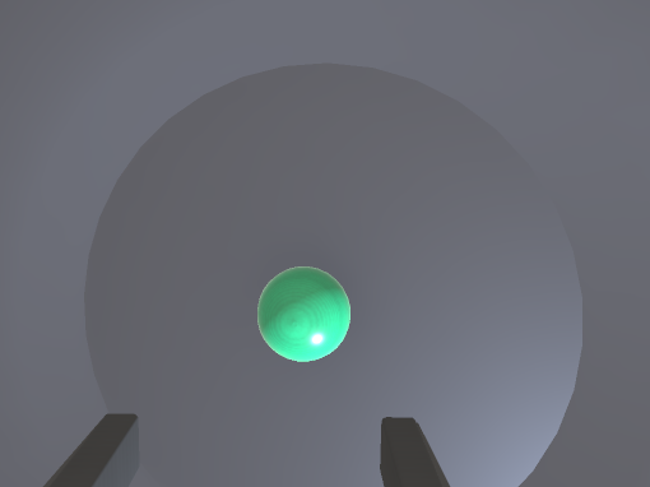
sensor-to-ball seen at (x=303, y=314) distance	12.7 cm.
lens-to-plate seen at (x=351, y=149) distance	14.7 cm.
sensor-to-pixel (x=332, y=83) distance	14.6 cm.
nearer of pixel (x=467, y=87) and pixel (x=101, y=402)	Pixel (x=467, y=87).
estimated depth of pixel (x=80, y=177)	15.6 cm.
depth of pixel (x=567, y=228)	14.1 cm.
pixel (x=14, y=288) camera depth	15.8 cm.
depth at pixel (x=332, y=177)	14.8 cm.
